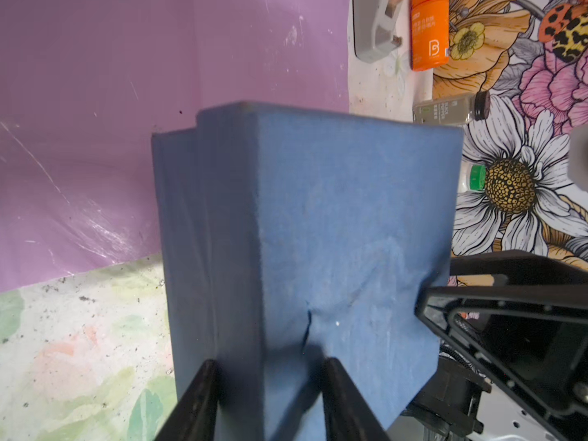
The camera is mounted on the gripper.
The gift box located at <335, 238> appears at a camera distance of 8.6 centimeters.
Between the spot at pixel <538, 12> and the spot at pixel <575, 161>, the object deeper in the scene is the spot at pixel <538, 12>.
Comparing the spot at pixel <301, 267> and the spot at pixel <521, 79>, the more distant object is the spot at pixel <521, 79>.
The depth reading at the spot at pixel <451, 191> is 14.9 centimeters.
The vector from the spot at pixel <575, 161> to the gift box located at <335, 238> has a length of 15.2 centimeters.
